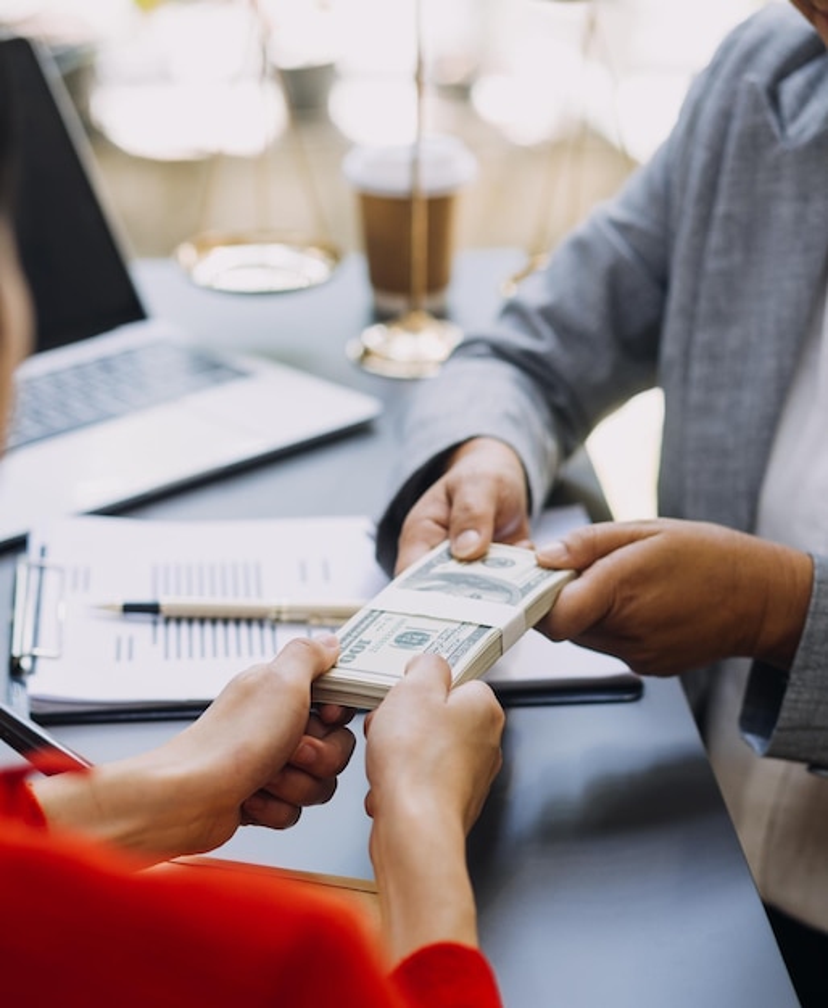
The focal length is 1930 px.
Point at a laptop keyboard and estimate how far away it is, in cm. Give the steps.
Pixel: (110, 388)
Edge pixels: (12, 416), (242, 371)
Apparent size = sqrt((242 - 12)^2 + (416 - 371)^2) = 234 px
True size ≈ 14.3 cm
Depth = focal length * true size / apparent size = 1930 * 14.3 / 234 = 117.9 cm
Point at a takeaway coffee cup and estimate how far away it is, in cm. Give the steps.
Pixel: (397, 216)
Edge pixels: (401, 313), (424, 137)
Apparent size = sqrt((424 - 401)^2 + (313 - 137)^2) = 177 px
True size ≈ 11.8 cm
Depth = focal length * true size / apparent size = 1930 * 11.8 / 177 = 128.7 cm
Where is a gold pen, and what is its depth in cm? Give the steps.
Pixel: (242, 609)
Edge pixels: (97, 606), (358, 609)
Apparent size = sqrt((358 - 97)^2 + (609 - 606)^2) = 261 px
True size ≈ 12.5 cm
Depth = focal length * true size / apparent size = 1930 * 12.5 / 261 = 92.4 cm
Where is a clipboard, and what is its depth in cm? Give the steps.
Pixel: (218, 649)
Edge pixels: (15, 606), (638, 678)
Apparent size = sqrt((638 - 15)^2 + (678 - 606)^2) = 627 px
True size ≈ 29.8 cm
Depth = focal length * true size / apparent size = 1930 * 29.8 / 627 = 91.7 cm
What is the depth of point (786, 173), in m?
1.007
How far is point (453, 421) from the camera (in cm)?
101.0
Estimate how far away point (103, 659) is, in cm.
89.2
